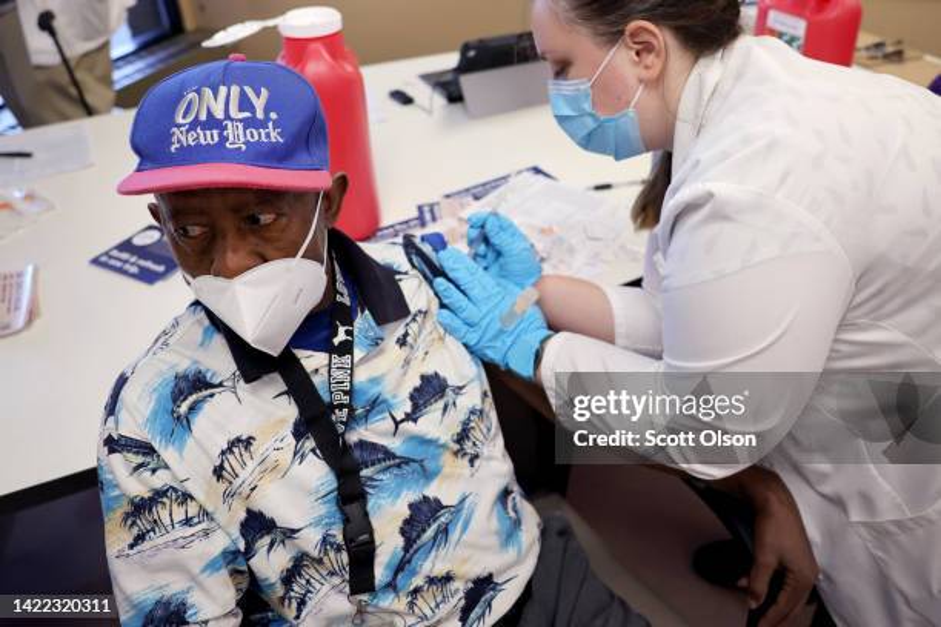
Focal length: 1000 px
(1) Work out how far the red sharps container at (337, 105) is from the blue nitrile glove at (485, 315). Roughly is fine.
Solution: 32 cm.
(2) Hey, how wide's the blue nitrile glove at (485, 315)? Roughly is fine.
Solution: 9 cm.
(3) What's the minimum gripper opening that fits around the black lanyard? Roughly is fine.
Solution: 2 cm.
